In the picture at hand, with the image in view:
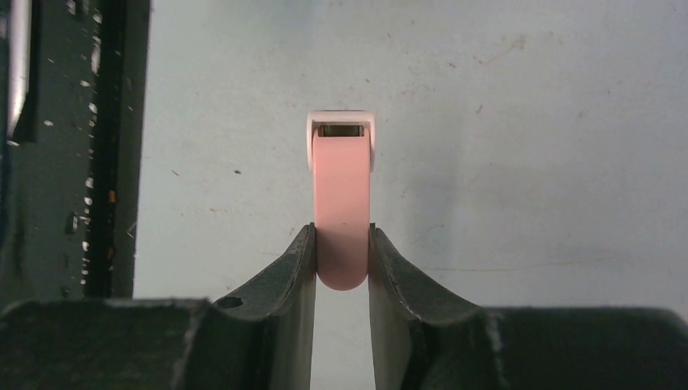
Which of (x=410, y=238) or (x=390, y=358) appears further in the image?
(x=410, y=238)

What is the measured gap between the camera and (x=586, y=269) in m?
0.265

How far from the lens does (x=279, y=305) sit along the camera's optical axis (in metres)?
0.072

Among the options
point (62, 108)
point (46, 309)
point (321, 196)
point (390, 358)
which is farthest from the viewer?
point (62, 108)

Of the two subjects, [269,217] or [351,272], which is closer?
[351,272]

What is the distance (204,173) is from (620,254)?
319mm

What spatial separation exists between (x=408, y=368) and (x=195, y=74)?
25.4 centimetres

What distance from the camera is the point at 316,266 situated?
13.5 centimetres

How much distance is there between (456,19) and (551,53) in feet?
0.244

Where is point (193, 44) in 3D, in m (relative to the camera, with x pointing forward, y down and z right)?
(0.249, -0.108, -0.110)

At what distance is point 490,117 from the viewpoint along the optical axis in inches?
10.09

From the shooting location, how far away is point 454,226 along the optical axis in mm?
261

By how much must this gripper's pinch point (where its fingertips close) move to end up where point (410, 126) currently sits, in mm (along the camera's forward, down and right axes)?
(106, -67, 48)

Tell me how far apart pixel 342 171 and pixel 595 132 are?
22.8 centimetres

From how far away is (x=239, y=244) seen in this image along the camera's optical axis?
0.848 ft

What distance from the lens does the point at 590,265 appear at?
0.265 m

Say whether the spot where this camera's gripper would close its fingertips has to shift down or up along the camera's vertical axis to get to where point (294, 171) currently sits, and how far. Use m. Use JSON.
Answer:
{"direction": "up", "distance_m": 0.034}

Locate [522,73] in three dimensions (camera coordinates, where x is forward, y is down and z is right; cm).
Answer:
(25.5, -8.9, 12.8)

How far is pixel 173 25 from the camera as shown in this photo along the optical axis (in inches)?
9.76

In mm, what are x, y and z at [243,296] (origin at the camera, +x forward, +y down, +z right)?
(79, 23, -23)

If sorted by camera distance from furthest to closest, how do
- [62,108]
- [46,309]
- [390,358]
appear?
[62,108], [390,358], [46,309]

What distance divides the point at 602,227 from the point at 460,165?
0.393 ft

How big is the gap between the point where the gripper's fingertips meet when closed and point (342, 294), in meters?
0.127

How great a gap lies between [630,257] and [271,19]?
12.71 inches

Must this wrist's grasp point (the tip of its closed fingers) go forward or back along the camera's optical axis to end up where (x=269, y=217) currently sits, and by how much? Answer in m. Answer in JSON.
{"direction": "forward", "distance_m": 0.108}

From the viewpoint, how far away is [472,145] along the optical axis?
25.7 cm

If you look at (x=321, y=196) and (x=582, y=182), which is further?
(x=582, y=182)
